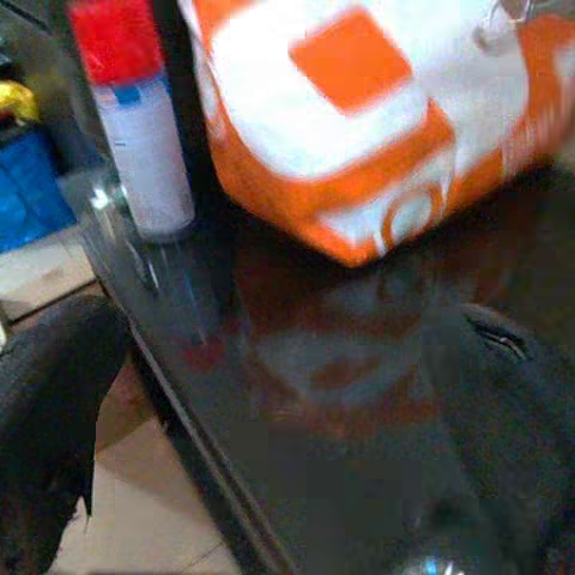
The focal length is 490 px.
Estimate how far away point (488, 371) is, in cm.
7.6
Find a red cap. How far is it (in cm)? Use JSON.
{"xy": [116, 35], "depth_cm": 33.2}
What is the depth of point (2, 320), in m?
0.816
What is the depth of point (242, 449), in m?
0.285
